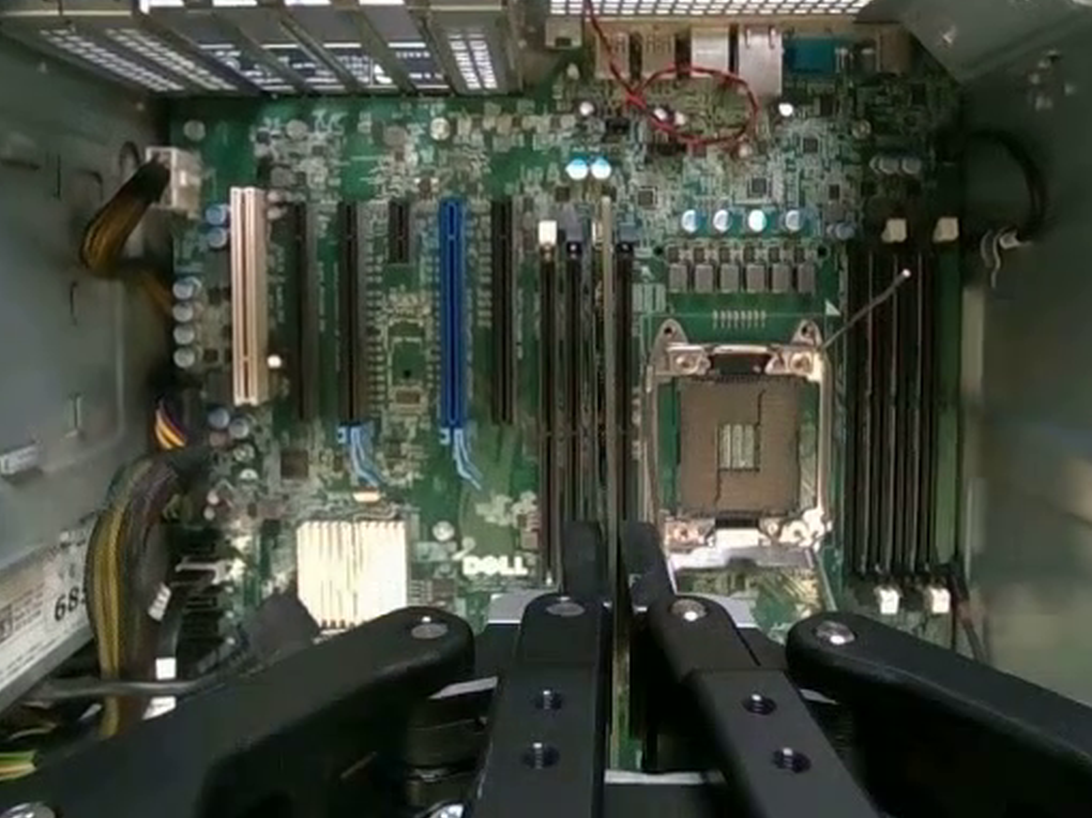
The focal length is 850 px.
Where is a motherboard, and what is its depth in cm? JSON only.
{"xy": [480, 322], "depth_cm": 34.7}
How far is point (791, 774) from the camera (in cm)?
7.3
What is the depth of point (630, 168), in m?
0.345
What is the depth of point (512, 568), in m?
0.352
